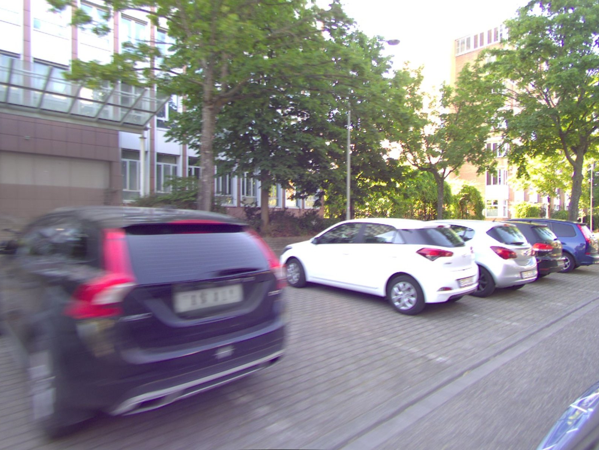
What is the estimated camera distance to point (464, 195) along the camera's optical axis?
4247 cm

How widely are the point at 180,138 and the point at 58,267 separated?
13.6 meters

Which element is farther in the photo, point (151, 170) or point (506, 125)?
point (151, 170)

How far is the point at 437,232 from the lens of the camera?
20.0 feet

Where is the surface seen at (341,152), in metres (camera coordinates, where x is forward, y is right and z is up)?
(16.68, 1.87, 3.10)

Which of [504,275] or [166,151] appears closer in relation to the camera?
[504,275]

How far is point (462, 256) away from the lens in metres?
6.04

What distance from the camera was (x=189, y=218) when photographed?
8.75 ft

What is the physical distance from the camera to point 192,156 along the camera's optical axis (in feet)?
71.8

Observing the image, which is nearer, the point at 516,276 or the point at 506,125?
the point at 516,276

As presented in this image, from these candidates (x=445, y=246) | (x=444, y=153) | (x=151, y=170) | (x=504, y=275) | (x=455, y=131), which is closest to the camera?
(x=445, y=246)

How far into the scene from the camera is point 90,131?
59.0 feet

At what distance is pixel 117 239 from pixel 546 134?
18350 millimetres

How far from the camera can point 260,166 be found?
13366 millimetres

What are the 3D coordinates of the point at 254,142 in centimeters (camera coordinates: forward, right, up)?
(1414, -173, 303)

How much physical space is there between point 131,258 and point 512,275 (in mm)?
7141

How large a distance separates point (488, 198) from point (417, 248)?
45926 millimetres

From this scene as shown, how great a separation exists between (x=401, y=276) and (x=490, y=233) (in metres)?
2.70

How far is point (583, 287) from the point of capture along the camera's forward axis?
8781 millimetres

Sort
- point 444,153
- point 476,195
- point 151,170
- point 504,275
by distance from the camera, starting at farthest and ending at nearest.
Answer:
point 476,195
point 151,170
point 444,153
point 504,275

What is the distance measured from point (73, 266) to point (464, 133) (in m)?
16.0

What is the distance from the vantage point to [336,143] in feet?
52.4

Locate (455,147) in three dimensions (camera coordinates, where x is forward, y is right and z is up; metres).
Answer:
(14.79, 6.08, 2.92)
